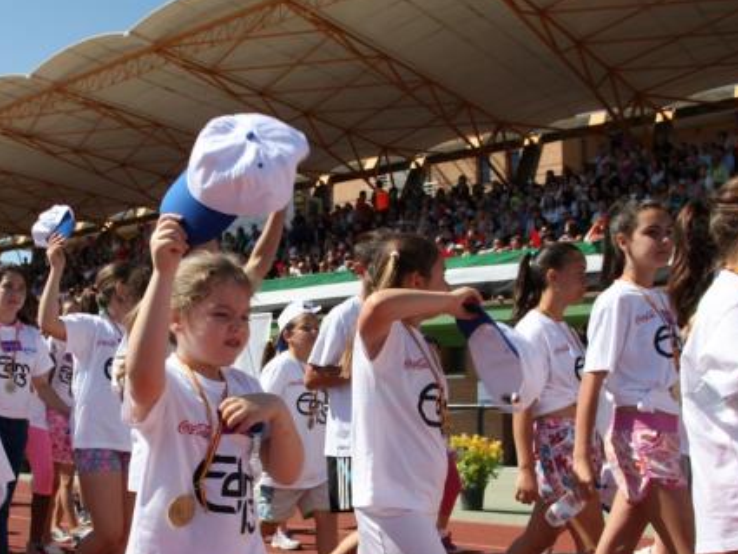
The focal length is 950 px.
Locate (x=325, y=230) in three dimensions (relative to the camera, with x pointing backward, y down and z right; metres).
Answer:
(-28.36, -1.38, -1.31)

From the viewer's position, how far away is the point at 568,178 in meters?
23.4

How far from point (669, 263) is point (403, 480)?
5.96ft

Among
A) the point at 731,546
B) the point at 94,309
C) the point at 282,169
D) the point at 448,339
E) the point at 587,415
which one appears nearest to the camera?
the point at 282,169

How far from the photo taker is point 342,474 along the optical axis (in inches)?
204

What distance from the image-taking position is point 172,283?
2.49 metres

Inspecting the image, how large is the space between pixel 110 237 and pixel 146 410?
1351 inches

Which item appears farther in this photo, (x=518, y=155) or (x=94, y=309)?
(x=518, y=155)

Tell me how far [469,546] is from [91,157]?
2341 centimetres

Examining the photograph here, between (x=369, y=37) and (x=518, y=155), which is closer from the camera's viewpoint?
(x=369, y=37)

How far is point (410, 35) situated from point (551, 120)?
672 cm

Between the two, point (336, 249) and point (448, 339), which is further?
point (336, 249)

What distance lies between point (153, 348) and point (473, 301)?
1.17 metres

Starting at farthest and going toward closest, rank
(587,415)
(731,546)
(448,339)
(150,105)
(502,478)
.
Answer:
(150,105)
(448,339)
(502,478)
(587,415)
(731,546)

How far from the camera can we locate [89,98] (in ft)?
78.4

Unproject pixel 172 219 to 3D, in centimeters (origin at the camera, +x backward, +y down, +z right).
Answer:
(-243, -15, -51)

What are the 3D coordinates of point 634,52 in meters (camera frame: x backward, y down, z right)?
(-22.11, -4.89, 5.77)

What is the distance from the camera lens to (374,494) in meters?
3.41

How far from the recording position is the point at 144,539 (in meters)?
2.65

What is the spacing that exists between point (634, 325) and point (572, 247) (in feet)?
3.64

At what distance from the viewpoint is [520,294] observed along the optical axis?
5915 millimetres

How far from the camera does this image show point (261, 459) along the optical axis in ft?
9.23

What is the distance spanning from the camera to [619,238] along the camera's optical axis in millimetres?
4753
